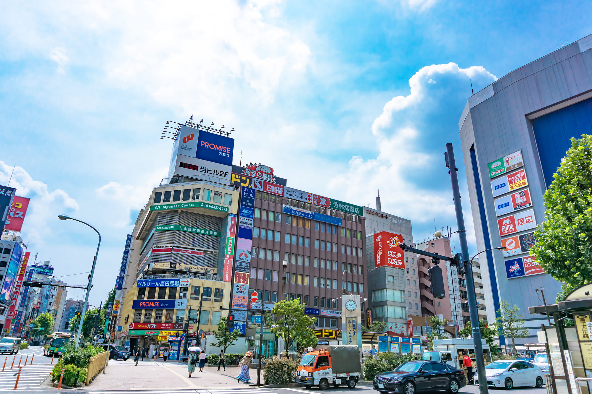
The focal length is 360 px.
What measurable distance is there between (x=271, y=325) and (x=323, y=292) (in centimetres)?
2648

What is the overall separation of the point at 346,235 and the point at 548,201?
2210 inches

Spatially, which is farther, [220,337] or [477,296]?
[477,296]

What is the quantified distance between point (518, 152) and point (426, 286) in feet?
124

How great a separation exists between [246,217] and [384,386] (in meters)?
47.2

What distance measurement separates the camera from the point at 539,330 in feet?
147

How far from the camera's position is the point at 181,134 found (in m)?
66.9

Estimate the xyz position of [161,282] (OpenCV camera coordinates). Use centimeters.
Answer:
(-2099, 1336, 5569)

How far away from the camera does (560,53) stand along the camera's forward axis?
50.7 meters

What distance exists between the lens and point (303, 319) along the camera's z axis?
119 feet

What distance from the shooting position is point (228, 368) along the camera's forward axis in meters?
36.3

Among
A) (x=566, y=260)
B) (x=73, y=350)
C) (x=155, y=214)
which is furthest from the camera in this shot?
(x=155, y=214)

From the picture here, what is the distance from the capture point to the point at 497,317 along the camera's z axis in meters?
51.9

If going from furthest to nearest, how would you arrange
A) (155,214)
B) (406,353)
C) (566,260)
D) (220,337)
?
(155,214)
(220,337)
(406,353)
(566,260)

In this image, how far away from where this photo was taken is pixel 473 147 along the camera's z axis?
63.3 metres

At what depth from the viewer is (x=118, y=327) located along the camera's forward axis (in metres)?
65.9

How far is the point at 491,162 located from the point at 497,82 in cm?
1314

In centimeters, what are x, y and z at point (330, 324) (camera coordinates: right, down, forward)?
(626, 2315, 6494)

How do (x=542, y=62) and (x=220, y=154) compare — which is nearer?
(x=542, y=62)

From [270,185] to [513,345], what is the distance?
4491 centimetres

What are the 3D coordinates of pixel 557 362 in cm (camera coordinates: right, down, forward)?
(753, 477, 1030)

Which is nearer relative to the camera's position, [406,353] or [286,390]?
[286,390]

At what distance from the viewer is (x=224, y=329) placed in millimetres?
43875
